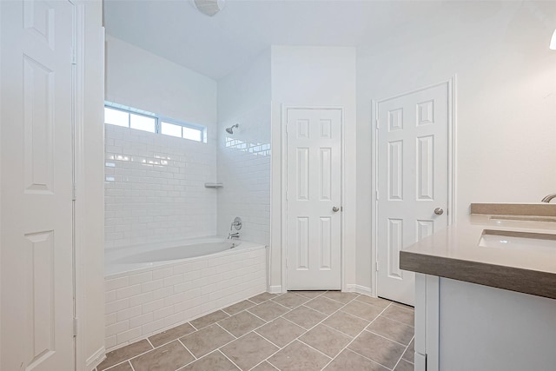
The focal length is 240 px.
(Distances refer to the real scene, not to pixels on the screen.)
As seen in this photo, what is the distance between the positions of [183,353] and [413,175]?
2.28 meters

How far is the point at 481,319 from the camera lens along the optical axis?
53cm

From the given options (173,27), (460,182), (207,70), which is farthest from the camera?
(207,70)

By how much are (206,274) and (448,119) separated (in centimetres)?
246

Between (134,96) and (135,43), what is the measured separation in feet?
1.88

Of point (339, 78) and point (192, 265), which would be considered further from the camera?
point (339, 78)

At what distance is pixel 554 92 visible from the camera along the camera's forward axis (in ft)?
5.23

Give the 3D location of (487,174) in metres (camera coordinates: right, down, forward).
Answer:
(1.61, -0.09, 1.82)

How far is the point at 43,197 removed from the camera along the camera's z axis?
3.58 feet

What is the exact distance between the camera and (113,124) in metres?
2.55

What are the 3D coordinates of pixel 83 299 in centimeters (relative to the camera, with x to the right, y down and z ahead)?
(-108, 64, 132)

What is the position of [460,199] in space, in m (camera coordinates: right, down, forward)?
(1.48, 0.11, 1.92)

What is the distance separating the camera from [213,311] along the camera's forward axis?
82.7 inches

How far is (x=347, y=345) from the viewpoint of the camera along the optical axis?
160 cm

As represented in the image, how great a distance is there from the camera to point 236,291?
2309 mm

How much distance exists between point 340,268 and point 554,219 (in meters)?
1.67

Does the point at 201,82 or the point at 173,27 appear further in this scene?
the point at 201,82

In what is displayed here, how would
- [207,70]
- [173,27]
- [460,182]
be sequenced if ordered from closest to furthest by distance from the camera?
[460,182] → [173,27] → [207,70]

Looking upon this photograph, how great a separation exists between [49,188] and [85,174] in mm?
230

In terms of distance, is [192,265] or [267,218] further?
[267,218]

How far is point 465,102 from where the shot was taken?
192 cm

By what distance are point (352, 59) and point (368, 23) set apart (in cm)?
38

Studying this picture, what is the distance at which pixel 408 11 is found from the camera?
2107 mm
